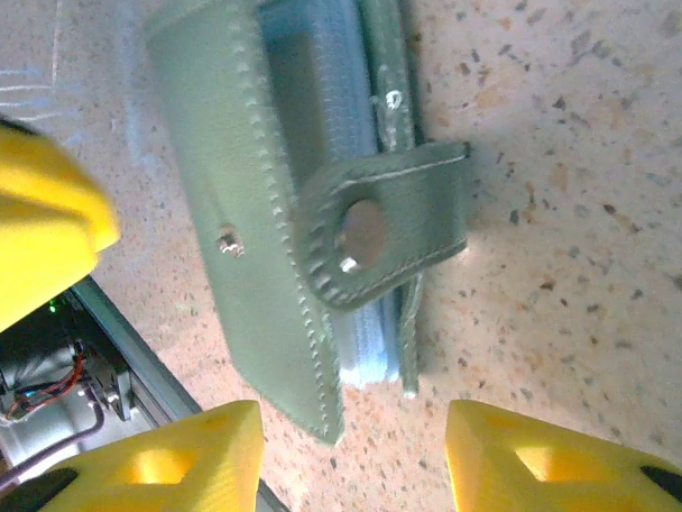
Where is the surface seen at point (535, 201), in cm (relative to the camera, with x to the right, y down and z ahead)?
(3.8, -1.1, 8.5)

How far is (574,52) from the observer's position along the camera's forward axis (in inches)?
2.87

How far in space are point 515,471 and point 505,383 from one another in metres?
0.04

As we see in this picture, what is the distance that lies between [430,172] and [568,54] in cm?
3.1

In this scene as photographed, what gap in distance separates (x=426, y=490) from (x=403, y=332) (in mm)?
65

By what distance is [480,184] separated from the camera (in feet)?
0.30

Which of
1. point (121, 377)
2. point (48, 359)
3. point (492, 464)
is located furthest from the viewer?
point (48, 359)

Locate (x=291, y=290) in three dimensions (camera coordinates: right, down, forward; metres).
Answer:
(-0.011, 0.008, 0.097)

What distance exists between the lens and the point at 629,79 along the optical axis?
0.226ft

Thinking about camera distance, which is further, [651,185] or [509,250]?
[509,250]

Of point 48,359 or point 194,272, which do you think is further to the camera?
point 48,359

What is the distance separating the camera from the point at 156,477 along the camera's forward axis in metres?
0.07

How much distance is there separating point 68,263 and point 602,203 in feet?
0.38

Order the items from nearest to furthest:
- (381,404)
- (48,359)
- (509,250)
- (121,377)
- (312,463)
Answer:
(509,250) → (381,404) → (312,463) → (121,377) → (48,359)

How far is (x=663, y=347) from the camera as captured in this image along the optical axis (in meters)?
0.08

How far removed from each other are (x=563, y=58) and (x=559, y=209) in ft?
0.09

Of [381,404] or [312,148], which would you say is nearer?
[312,148]

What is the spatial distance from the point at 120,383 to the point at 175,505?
0.33 metres

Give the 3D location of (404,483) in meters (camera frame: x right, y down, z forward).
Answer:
(0.021, 0.074, 0.142)

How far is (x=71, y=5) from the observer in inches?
8.08

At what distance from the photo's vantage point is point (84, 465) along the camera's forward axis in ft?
0.22

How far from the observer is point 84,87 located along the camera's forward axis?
0.736 feet

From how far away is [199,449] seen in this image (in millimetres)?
70
